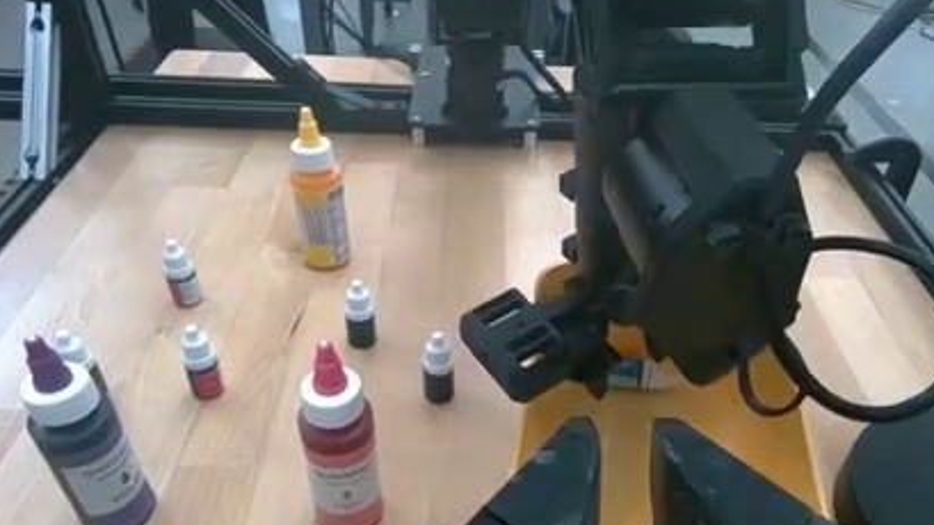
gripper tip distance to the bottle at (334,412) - 0.24 meters
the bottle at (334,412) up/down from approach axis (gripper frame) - 0.09 meters down
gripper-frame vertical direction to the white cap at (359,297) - down
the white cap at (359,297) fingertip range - 0.40 meters
